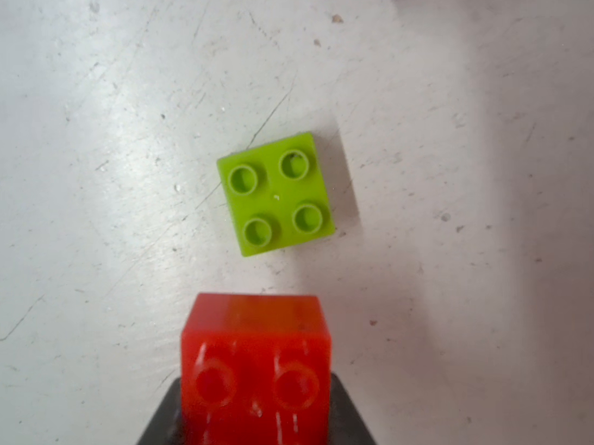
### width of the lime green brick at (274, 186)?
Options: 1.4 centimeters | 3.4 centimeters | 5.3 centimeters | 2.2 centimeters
3.4 centimeters

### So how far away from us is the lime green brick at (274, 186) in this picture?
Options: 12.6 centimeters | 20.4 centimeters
12.6 centimeters

